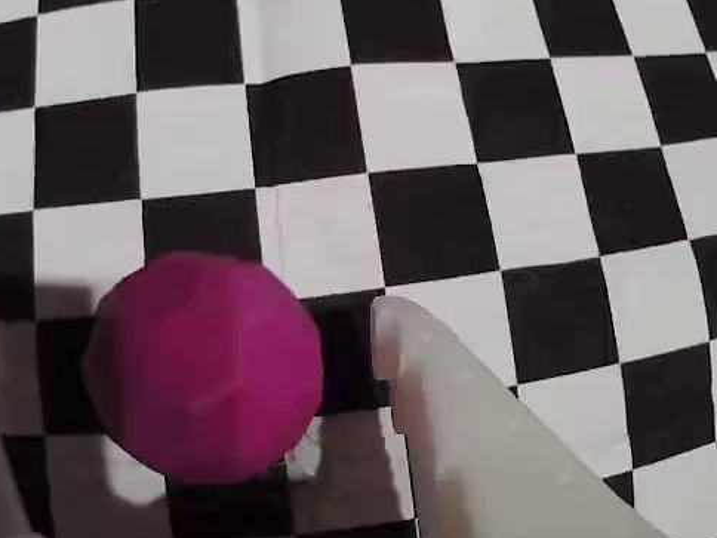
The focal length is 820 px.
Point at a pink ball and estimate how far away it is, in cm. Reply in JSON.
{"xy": [205, 354], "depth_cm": 10.0}
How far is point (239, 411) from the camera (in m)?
0.099
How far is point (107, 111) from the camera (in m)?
0.145
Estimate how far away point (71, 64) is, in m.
0.148
